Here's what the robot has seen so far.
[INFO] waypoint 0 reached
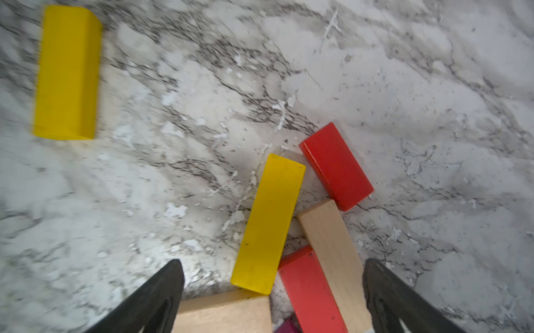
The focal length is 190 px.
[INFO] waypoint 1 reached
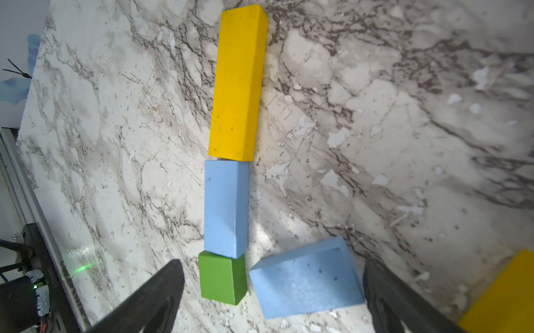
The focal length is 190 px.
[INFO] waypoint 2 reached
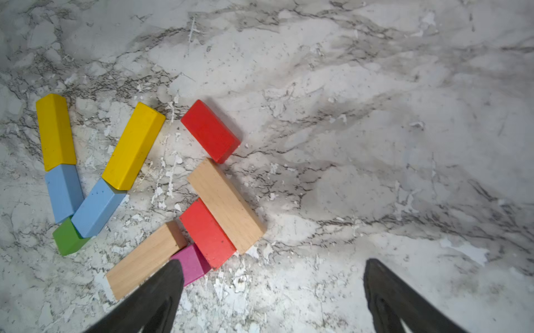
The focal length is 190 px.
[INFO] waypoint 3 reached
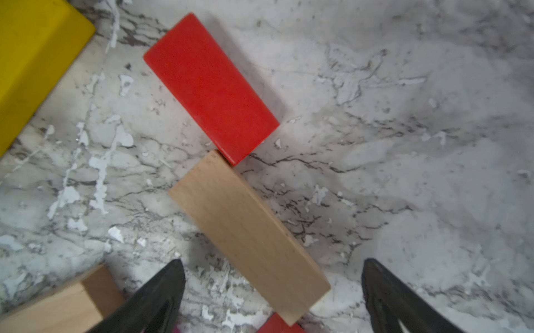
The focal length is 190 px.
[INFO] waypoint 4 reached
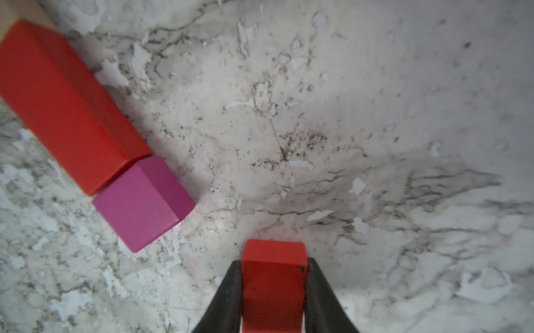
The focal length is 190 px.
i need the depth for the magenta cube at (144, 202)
7.8 centimetres
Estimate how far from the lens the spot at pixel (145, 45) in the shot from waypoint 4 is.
8.0 centimetres
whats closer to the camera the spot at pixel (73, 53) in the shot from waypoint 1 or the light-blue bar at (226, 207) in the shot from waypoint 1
the light-blue bar at (226, 207) in the shot from waypoint 1
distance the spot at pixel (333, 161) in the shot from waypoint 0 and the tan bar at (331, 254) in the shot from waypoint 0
6.5 centimetres
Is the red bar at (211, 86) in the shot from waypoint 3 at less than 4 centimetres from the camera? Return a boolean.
false
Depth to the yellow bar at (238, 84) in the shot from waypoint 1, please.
12.0 centimetres
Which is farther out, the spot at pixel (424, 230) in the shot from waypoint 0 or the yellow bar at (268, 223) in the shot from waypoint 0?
the spot at pixel (424, 230) in the shot from waypoint 0
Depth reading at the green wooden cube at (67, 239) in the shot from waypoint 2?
21.3 centimetres
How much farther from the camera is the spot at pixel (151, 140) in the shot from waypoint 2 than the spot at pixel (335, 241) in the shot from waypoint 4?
12.0 centimetres
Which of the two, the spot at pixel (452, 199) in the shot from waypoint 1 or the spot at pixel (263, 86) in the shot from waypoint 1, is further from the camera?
the spot at pixel (263, 86) in the shot from waypoint 1
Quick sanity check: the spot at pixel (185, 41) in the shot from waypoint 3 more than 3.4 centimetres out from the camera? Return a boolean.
true
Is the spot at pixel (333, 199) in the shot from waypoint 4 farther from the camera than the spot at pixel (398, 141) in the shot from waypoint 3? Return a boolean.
false
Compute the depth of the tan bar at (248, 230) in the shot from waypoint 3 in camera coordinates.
8.9 centimetres
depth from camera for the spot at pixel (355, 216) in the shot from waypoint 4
8.9 centimetres
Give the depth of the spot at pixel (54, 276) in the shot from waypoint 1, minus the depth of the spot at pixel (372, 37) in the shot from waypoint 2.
8.0 centimetres
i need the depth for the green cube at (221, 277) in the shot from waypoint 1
12.8 centimetres
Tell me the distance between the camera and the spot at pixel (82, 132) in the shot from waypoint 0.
13.2 centimetres
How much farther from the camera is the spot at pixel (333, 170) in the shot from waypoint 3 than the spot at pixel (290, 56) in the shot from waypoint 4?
3.1 centimetres
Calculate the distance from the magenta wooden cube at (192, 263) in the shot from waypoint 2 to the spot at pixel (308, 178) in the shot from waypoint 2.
13.5 centimetres
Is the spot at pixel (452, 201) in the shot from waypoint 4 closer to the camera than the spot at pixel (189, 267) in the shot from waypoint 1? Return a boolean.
true
